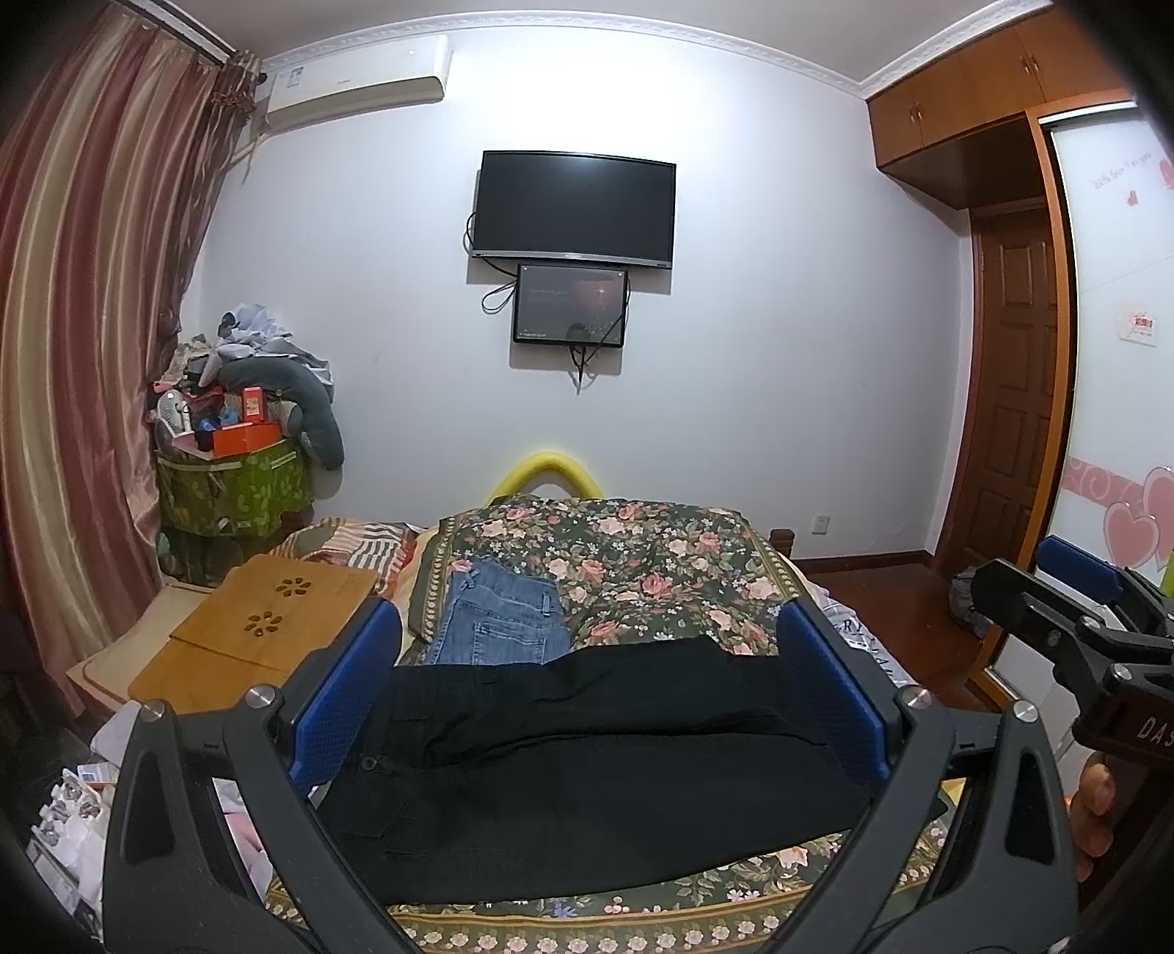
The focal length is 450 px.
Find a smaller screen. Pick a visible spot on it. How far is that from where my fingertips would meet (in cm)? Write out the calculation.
Where the fingertips would meet: pixel (588, 590), depth: about 13.1 cm
Smaller screen: pixel (571, 304), depth: about 152.0 cm
Ahead = object depth - fingertip depth = 152.0 - 13.1 = 138.9 cm
Right of the fingertips: about -6.2 cm
Down from the fingertips: about -63.0 cm
Total distance = sqrt(ahead^2 + right^2 + down^2) = sqrt(138.9^2 + (-6.2)^2 + (-63.0)^2) = 152.6 cm
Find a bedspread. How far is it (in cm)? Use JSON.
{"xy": [646, 558], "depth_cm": 92.3}
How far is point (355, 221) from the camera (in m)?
1.41
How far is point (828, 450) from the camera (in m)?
1.85
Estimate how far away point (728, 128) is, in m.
1.42
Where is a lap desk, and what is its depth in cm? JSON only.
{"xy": [257, 631], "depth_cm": 58.9}
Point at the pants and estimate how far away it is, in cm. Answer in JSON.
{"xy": [587, 763], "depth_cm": 34.6}
